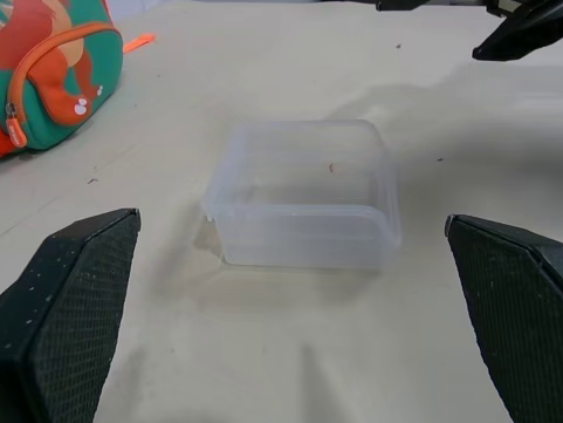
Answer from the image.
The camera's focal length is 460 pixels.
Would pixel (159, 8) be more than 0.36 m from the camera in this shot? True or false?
True.
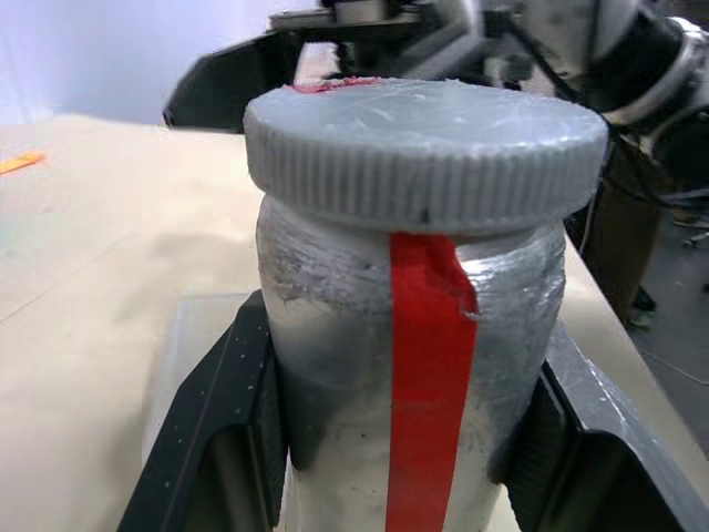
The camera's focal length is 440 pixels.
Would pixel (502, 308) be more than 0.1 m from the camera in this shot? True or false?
False.
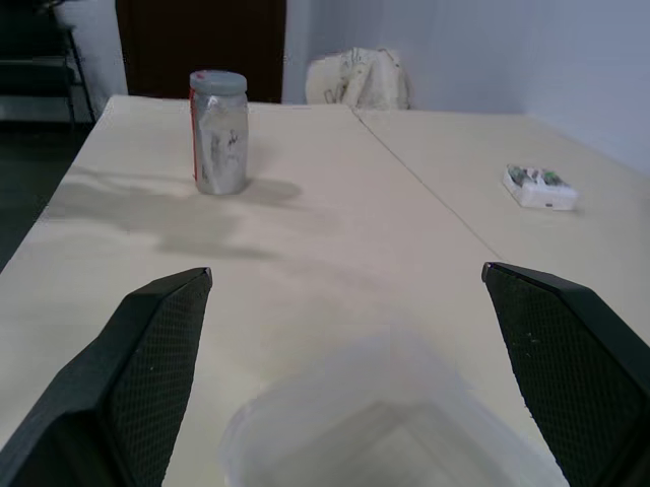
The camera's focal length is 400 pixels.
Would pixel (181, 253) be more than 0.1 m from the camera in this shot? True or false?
True.
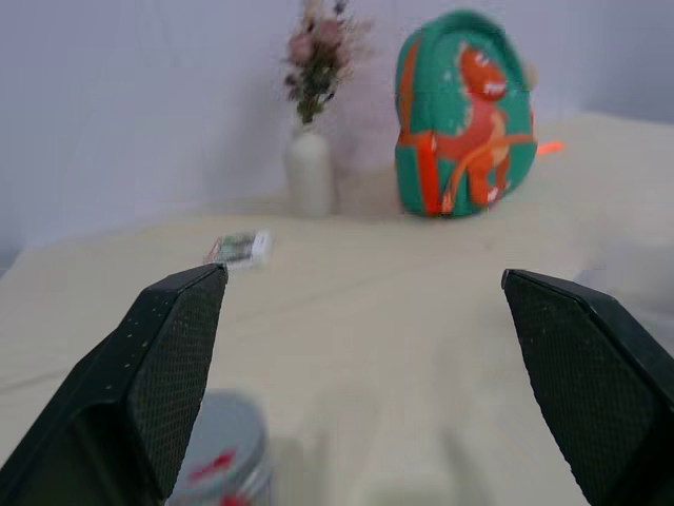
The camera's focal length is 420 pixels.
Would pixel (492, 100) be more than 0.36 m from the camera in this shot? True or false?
True.
